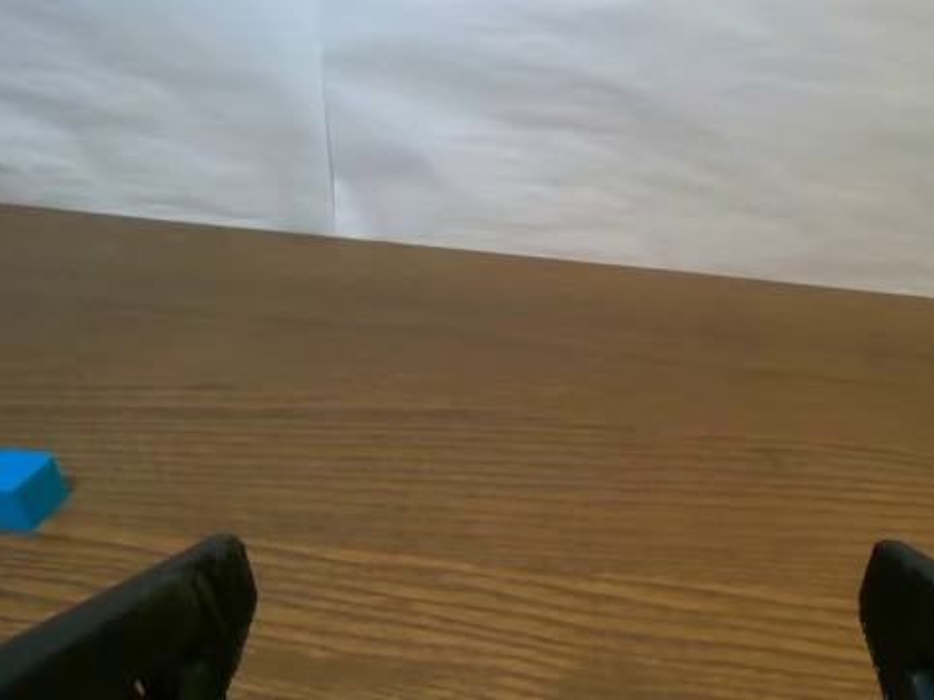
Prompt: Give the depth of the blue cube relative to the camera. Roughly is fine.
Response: 11 inches

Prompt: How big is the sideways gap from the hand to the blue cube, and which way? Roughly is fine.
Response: Left: 10 inches

